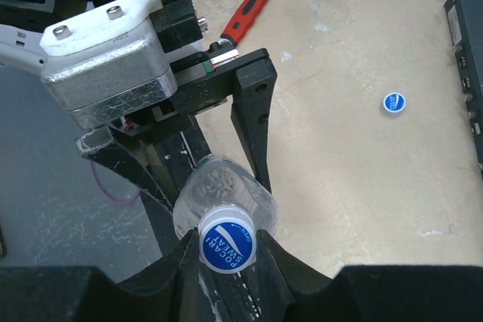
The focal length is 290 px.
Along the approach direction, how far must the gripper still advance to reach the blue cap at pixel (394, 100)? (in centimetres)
~27.6 cm
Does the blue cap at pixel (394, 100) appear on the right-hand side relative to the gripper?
yes
